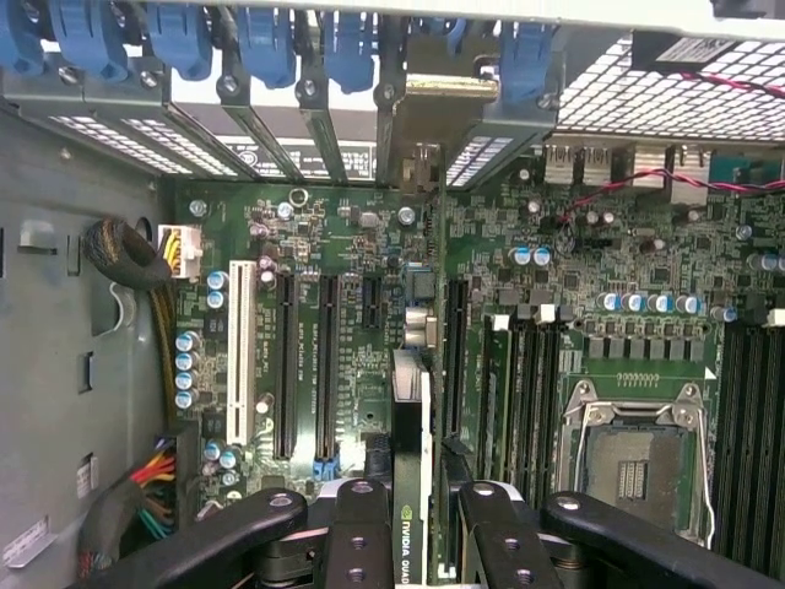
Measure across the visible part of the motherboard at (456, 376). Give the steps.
Physical size: about 28.1 cm
Edge pixels: (178, 378), (743, 374)
Size in pixels = sqrt((743 - 178)^2 + (378 - 374)^2) = 565 px
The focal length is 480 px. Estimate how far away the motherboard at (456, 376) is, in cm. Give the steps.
Depth = focal length * physical size / size in pixels = 480 * 28.1 / 565 = 23.9 cm
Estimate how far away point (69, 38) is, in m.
0.11
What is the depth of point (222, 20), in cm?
11.6
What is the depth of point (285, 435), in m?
0.23
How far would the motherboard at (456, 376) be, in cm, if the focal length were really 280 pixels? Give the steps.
Depth = focal length * physical size / size in pixels = 280 * 28.1 / 565 = 13.9 cm
